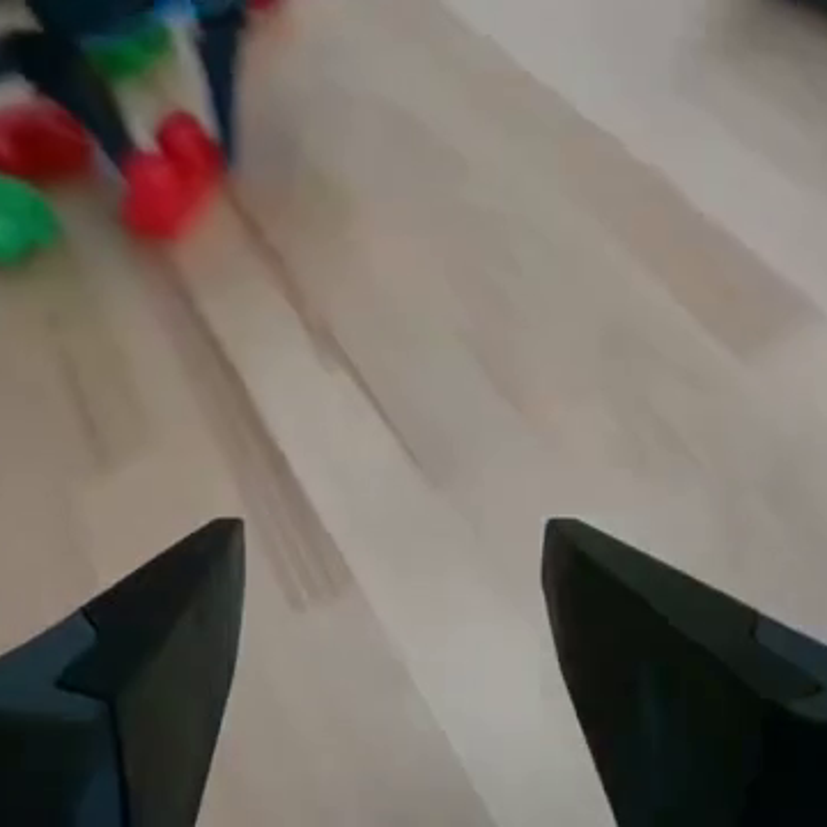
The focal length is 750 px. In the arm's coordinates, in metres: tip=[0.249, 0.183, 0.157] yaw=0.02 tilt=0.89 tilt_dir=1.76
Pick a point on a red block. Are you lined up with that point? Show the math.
Red block: at (31, 141)
Spot straight below the gripper: (461, 717)
Error right in the image ≈ -0.222 m
Error up in the image ≈ 0.316 m
Image right, in the arm's axes = (cos(yaw), sin(yaw)) = (cos(0.02), sin(0.02)) = (1.000, 0.020)
Image up, in the arm's axes = (-sin(yaw), cos(yaw)) = (-0.020, 1.000)
Move = error right × image right + error up × image up = -0.222 × (1.000, 0.020) + 0.316 × (-0.020, 1.000) = (-0.228, 0.312) m
Target = tip + move = (0.249, 0.183) + (-0.228, 0.312) = (0.021, 0.495) m
Distance to move = √((-0.228)² + 0.312²) = 0.386 m
Lined up (within 0.02 m)? 0.386 ≥ 0.02, so no
